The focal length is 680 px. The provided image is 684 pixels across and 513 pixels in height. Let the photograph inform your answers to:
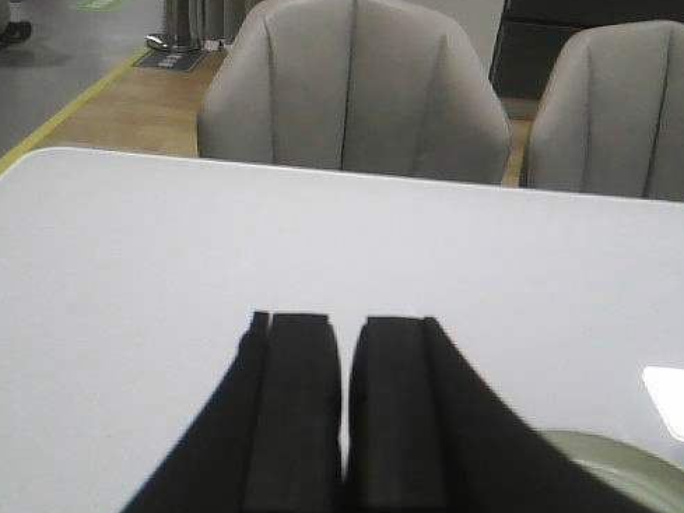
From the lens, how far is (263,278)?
2.163ft

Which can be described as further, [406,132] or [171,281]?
[406,132]

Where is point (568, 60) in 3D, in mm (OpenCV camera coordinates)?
(371, -321, 1105)

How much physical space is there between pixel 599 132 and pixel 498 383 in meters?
0.718

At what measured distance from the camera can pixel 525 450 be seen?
0.079 meters

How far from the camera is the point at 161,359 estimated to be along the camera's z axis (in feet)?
1.807

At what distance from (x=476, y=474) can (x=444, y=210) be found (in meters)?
0.752

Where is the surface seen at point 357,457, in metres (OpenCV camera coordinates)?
(0.002, 0.025, 0.088)

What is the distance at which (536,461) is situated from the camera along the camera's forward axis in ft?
0.253

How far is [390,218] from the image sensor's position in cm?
78.5

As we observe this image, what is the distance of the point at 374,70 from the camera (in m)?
1.108

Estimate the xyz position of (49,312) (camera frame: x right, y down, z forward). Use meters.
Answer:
(-0.246, 0.047, 0.589)

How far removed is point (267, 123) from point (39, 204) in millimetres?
428

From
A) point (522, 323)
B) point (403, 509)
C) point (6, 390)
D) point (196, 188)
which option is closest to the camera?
point (403, 509)

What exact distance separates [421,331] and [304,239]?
620mm

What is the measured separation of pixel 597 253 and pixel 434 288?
213 millimetres

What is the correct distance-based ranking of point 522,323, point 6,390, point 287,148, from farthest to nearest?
1. point 287,148
2. point 522,323
3. point 6,390

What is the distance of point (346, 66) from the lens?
1114 millimetres

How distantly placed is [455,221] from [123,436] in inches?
17.65

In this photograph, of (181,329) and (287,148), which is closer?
(181,329)

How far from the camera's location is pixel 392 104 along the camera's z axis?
111.3 centimetres

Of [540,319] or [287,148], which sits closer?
[540,319]

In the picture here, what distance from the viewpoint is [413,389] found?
0.098 metres
